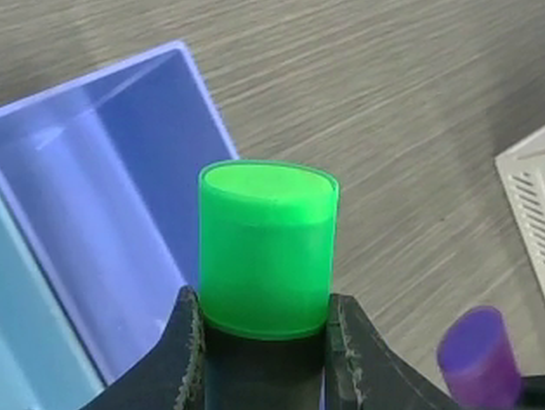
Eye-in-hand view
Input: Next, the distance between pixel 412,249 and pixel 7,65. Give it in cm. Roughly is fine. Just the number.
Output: 22
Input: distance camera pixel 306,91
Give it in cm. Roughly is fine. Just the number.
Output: 34
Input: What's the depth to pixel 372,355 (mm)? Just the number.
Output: 104
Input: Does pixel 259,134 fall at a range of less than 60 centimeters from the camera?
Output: Yep.
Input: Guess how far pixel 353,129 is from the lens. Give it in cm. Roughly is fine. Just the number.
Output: 35
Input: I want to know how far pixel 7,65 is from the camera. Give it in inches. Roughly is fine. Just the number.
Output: 10
